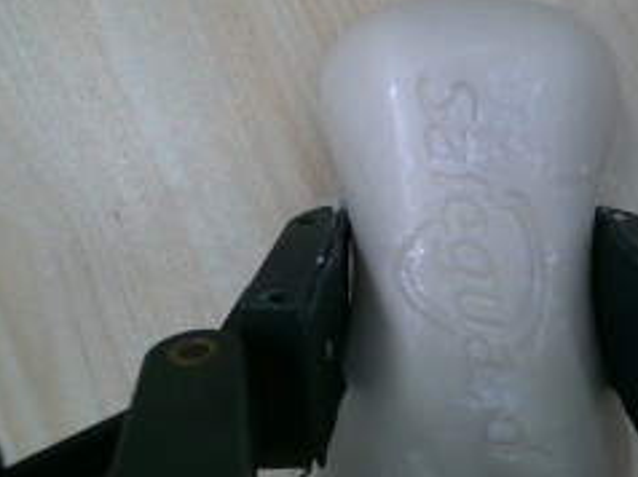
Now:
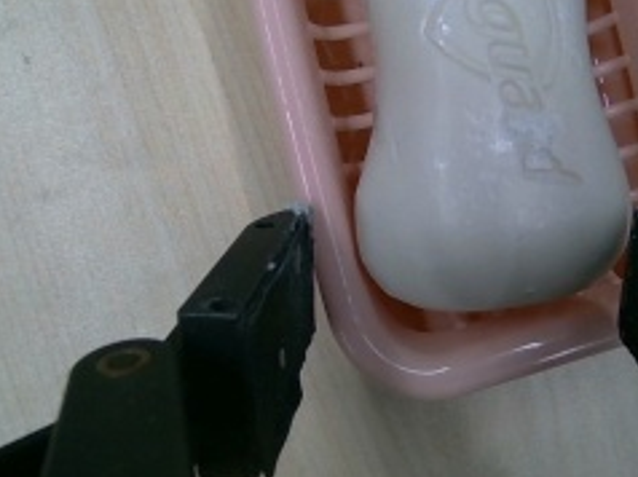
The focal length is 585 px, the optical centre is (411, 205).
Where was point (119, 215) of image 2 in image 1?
out of view
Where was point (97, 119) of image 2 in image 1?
out of view
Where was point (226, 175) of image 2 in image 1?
out of view
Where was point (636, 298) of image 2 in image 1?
on the gripper
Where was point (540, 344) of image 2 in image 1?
out of view
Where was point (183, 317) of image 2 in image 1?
on the gripper
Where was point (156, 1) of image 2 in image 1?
out of view
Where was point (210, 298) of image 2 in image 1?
on the gripper
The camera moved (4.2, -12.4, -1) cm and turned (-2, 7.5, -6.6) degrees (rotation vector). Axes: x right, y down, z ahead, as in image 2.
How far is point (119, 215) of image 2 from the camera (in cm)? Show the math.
Same point in image 1: out of view, so can't triangulate
Estimated depth ≈ 13.1 cm
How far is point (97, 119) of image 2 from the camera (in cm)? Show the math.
Same point in image 1: out of view, so can't triangulate
Estimated depth ≈ 13.1 cm
